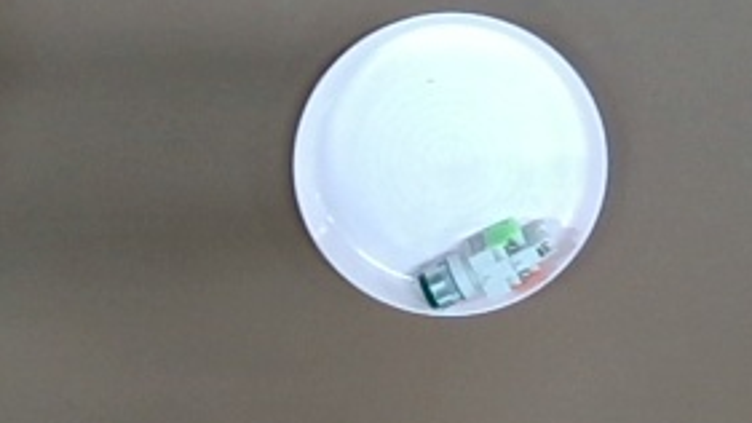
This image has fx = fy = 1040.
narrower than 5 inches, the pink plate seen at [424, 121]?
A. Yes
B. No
B
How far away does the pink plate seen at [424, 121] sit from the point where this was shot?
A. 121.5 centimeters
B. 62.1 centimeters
B
